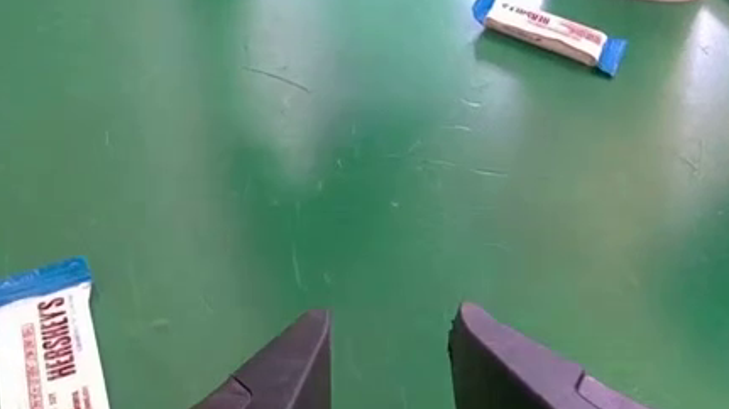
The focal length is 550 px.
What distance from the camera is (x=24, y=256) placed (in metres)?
0.20

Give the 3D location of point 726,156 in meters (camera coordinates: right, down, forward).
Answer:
(0.190, -0.025, 0.295)

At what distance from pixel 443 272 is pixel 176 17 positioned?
218mm

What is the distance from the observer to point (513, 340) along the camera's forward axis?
87 mm

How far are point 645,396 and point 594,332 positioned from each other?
0.03 m

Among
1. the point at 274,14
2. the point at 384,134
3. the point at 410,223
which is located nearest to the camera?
the point at 410,223

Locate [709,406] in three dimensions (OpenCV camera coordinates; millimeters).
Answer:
(126, 74, 199)

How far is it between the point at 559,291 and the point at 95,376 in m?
0.17

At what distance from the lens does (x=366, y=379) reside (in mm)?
189

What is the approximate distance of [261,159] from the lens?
0.830 feet

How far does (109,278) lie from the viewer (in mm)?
203

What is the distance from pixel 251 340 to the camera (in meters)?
0.19

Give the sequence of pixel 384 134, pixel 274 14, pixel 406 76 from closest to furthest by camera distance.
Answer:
1. pixel 384 134
2. pixel 406 76
3. pixel 274 14

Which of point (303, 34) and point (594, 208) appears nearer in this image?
point (594, 208)

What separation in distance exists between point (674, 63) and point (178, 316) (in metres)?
0.33

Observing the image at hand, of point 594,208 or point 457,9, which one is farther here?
point 457,9

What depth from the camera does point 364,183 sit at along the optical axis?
251mm

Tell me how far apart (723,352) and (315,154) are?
0.19 metres

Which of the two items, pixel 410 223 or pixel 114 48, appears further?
pixel 114 48

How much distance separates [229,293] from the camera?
205 millimetres

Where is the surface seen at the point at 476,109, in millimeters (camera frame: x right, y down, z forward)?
(59, -50, 296)

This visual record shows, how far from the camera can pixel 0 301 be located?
0.18 meters

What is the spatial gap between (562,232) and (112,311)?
188 mm
